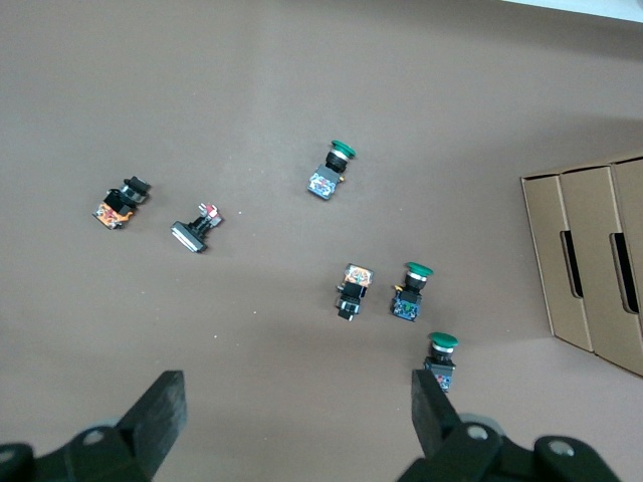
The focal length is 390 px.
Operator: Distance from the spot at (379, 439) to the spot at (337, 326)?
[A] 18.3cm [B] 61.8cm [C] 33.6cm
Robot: A
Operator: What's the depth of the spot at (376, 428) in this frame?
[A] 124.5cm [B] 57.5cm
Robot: B
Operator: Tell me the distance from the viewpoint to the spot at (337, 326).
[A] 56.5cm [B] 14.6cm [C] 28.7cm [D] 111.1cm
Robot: A
